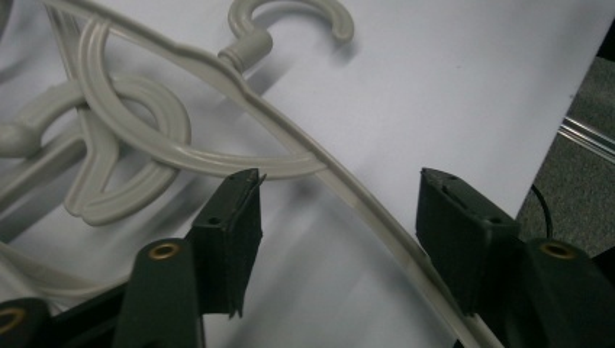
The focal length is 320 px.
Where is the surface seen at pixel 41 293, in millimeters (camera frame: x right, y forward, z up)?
(-75, 88, -34)

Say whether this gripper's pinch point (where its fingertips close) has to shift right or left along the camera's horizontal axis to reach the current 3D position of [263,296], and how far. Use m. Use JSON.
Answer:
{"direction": "left", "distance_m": 0.025}

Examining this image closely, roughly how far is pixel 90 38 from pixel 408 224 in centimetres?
15.2

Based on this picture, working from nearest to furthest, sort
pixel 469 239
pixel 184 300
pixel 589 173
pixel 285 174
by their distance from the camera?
pixel 184 300 → pixel 469 239 → pixel 285 174 → pixel 589 173

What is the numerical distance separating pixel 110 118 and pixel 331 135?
0.089 metres

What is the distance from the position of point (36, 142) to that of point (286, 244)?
0.099m

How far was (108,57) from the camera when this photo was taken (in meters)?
0.160

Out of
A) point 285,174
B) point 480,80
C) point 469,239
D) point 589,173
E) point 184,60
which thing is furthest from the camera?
point 589,173

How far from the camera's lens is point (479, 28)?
187 mm

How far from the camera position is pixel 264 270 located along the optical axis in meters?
0.115

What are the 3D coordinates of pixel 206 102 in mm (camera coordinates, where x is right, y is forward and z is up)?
(-48, 150, 34)

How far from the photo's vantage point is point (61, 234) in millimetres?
117

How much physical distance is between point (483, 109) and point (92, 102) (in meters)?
0.174

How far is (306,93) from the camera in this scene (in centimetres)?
15.5

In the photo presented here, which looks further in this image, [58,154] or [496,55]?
[496,55]

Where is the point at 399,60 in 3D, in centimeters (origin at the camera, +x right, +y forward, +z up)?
(5.0, 17.0, 6.2)

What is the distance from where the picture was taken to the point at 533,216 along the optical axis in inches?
32.66

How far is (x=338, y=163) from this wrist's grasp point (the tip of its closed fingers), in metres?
0.018

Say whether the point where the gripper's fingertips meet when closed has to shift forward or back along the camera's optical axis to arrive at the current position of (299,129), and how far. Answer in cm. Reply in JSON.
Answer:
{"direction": "forward", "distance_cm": 2.0}

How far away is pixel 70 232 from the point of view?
0.384 feet

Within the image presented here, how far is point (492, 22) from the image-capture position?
0.623ft

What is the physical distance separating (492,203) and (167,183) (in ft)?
0.332

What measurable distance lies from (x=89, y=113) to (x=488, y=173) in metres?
0.168

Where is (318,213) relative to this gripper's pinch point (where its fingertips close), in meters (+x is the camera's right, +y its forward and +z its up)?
(-0.005, 0.013, -0.009)

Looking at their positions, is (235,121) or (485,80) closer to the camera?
(235,121)

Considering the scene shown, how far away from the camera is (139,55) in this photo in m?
0.161

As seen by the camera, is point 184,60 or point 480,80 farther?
point 480,80
